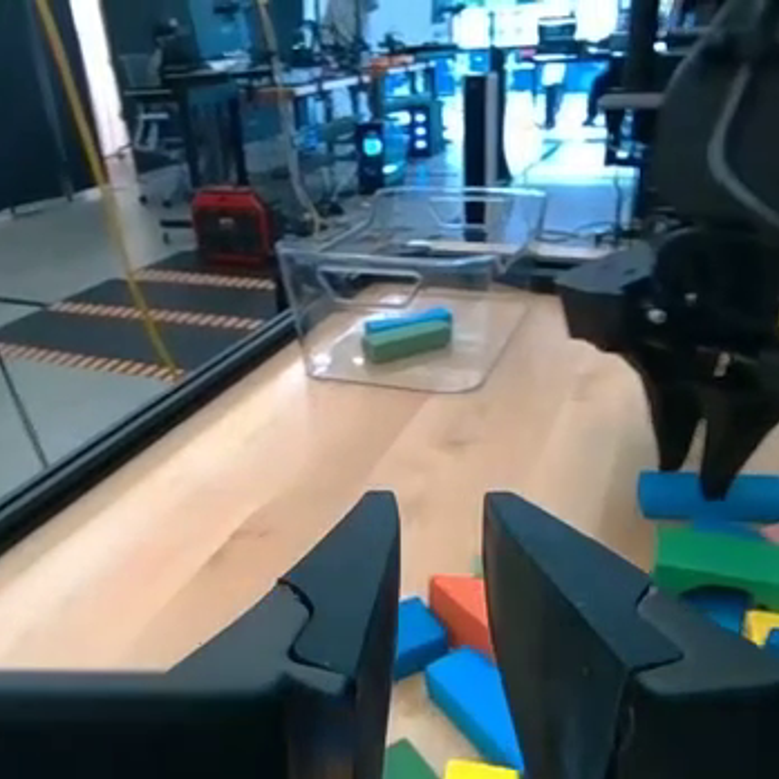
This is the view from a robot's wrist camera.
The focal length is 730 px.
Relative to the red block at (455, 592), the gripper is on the left.
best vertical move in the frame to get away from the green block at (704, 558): up
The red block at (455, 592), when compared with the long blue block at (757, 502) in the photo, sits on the left.
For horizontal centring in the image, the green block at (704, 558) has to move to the left.
